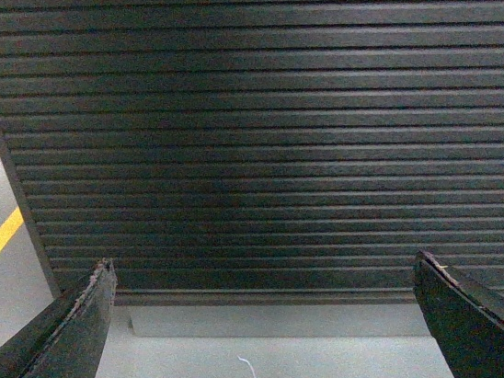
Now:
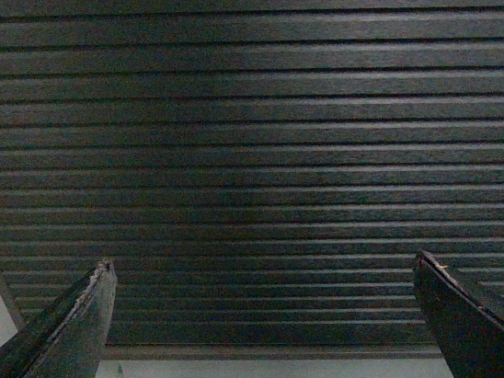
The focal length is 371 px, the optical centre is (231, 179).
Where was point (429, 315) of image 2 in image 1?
on the gripper
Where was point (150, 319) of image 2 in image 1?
[160, 272]
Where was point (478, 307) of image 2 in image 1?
on the gripper
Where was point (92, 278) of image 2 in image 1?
on the gripper
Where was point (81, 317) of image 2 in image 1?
on the gripper
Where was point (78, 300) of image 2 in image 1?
on the gripper
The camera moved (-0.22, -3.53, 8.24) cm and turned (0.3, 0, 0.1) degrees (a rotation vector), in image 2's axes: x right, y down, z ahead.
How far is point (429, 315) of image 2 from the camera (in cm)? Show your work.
In image 1: it moves with the camera, so can't triangulate
Depth: about 9.1 cm
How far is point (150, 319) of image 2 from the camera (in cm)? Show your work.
In image 1: (160, 272)
Lens distortion: small
Corrected for the turn = (160, 272) rotated by (-0.3, 0, -0.1) degrees = (160, 274)
Disparity in y = 274 - 319 = -45 px
Pixels from centre = 274 - 179 = 95 px
Depth = (focal length * move down - pixels from centre * move ahead) / disparity = (371 * (-3.53) - 95 * 8.24) / (-45) = (-1309.63 - 782.8) / (-45) = -2092.43 / (-45) = 46.5 cm
